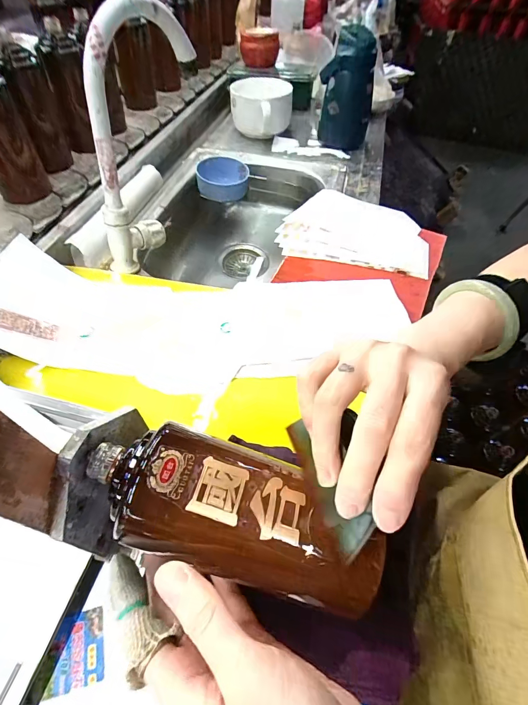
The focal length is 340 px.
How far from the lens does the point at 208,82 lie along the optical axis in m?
1.005

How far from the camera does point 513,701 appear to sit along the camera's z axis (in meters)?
0.164

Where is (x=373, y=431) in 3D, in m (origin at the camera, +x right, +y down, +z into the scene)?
(0.055, 0.040, 0.172)

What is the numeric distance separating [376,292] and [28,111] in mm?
660

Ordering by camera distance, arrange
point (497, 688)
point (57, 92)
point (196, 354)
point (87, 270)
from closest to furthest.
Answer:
point (497, 688) < point (196, 354) < point (87, 270) < point (57, 92)

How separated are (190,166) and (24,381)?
0.570m

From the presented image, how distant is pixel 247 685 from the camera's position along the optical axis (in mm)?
138

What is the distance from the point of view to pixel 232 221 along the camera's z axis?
2.374 ft

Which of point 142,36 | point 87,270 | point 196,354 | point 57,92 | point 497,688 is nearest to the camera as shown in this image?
point 497,688

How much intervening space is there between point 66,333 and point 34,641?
0.304 m

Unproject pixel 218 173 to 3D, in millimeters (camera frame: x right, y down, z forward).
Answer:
(-99, -389, 738)

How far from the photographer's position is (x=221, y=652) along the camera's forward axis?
0.148 metres

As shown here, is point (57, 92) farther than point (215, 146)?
No

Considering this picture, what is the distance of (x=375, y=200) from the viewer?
65.6cm

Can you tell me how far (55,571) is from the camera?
0.917 ft

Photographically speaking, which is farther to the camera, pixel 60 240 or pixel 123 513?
pixel 60 240

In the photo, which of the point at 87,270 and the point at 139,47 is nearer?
the point at 87,270

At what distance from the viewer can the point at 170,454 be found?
205 millimetres

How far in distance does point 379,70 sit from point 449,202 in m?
1.588

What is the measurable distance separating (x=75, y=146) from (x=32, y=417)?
0.594 meters

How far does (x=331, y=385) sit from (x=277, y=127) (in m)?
0.850

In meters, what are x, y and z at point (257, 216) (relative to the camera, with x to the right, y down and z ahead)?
(-0.014, -0.296, 0.743)

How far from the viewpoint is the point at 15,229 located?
52.1 centimetres
